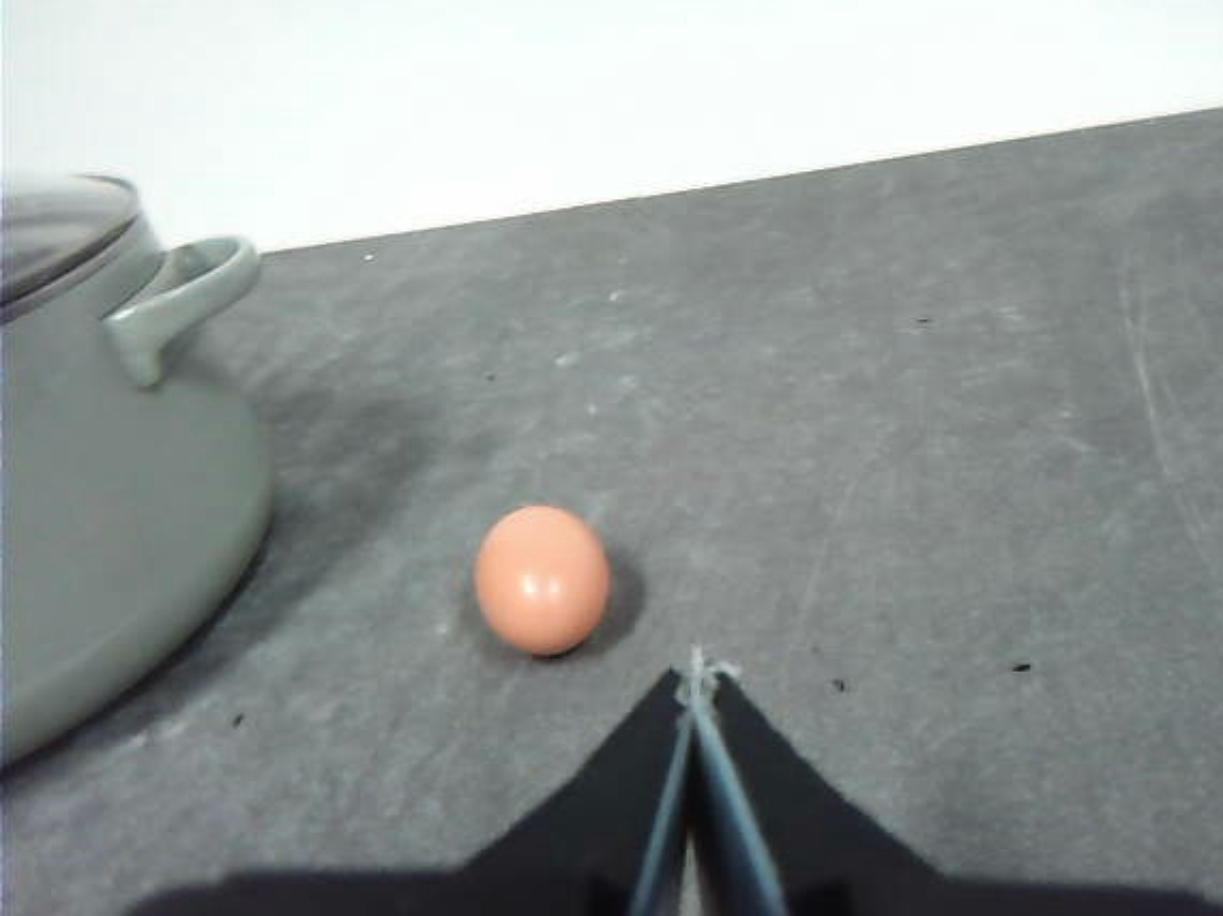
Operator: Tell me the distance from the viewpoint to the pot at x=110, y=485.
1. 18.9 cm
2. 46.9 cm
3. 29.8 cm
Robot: 3
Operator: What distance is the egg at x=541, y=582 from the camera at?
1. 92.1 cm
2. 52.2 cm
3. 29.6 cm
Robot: 3
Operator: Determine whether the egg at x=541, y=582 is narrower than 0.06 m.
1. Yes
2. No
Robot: 1
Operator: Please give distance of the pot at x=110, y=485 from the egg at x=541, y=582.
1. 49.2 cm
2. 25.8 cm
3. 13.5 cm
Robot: 3
